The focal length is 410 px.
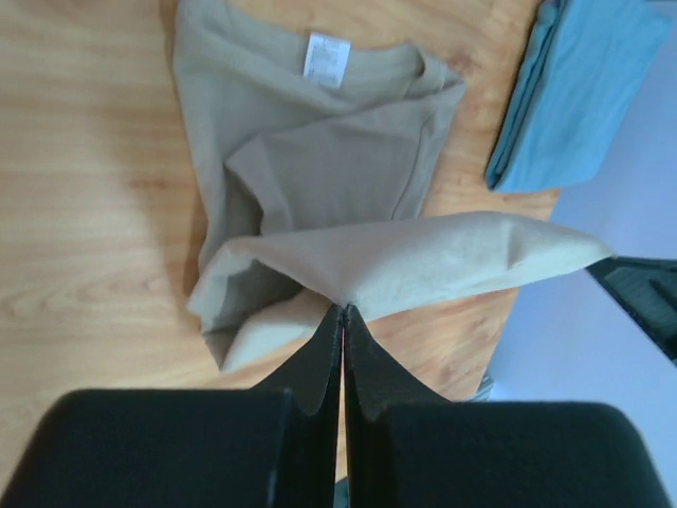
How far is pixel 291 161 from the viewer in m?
0.290

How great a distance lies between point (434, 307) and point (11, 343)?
443mm

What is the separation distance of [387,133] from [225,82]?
138 millimetres

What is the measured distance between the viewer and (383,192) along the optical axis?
0.357 m

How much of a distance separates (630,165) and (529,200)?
186 mm

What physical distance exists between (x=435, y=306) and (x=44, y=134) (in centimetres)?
45.8

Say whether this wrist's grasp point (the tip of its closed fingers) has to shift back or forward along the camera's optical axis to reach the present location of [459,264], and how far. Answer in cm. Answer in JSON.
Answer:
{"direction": "forward", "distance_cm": 5.1}

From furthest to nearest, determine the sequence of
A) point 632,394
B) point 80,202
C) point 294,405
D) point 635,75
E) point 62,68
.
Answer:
point 632,394 → point 635,75 → point 80,202 → point 62,68 → point 294,405

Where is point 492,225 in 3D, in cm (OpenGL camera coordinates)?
(7.6, 1.6, -21.4)

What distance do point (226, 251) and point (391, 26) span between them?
0.209m

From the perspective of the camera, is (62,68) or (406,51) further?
(406,51)

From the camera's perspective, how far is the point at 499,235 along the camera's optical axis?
21.4 centimetres

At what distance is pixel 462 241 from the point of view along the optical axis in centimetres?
20.2

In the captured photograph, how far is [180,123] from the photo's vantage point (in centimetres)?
24.0

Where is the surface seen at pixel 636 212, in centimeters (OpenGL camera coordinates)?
(45.3, 7.0, -63.6)

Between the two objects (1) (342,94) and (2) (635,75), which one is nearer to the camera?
(1) (342,94)

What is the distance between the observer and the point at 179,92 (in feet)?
0.763

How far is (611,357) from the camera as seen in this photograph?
69.4 centimetres

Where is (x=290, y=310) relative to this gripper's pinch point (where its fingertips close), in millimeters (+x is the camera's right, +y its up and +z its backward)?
(-35, -14, -119)

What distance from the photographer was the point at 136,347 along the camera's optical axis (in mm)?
286

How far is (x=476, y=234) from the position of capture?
0.208 meters

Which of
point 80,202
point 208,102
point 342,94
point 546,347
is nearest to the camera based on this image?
point 80,202

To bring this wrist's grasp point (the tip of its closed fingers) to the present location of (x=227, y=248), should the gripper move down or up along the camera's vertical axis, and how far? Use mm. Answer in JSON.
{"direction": "up", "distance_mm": 26}

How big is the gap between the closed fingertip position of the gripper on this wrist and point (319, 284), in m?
0.025

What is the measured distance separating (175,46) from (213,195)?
8.7 cm

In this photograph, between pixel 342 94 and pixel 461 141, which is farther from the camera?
pixel 461 141

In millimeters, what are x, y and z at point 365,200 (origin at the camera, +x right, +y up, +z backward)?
(16, 47, -345)
